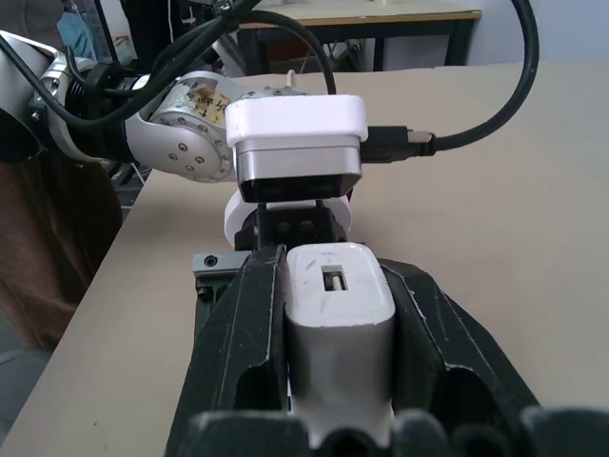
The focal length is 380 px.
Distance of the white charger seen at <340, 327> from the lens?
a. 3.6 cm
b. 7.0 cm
b
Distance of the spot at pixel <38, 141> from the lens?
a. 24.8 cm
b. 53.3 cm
a
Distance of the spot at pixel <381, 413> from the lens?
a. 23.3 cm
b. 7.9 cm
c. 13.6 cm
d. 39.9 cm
b
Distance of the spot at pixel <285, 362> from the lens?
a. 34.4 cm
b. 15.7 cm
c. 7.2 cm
c
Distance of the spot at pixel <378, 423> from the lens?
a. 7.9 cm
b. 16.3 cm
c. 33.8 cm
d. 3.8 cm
a
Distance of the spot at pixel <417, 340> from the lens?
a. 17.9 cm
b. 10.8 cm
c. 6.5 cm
c
